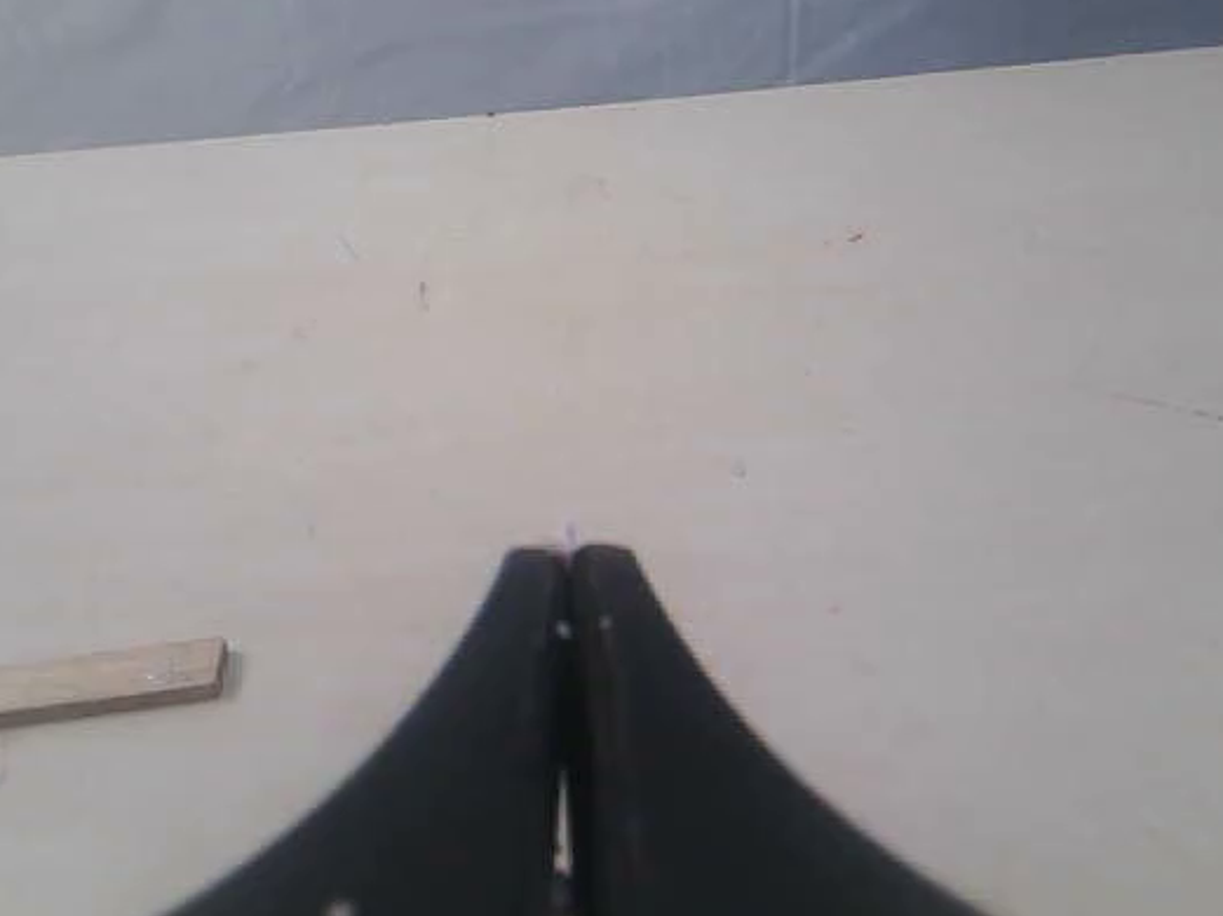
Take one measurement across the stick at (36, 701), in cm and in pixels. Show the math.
True span ≈ 2.0 cm
Edge pixels: (31, 662), (40, 723)
Span in pixels = √((40 - 31)² + (723 - 662)²) = 62 px
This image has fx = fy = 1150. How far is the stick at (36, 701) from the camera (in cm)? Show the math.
Depth = focal length × true span / span in pixels = 1150 × 2.0 / 62 = 37.1 cm
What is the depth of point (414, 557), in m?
0.391
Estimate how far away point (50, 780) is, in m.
0.330
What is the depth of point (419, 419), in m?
0.455
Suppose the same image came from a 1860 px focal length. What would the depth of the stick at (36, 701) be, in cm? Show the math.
Depth = focal length × true span / span in pixels = 1860 × 2.0 / 62 = 60.0 cm
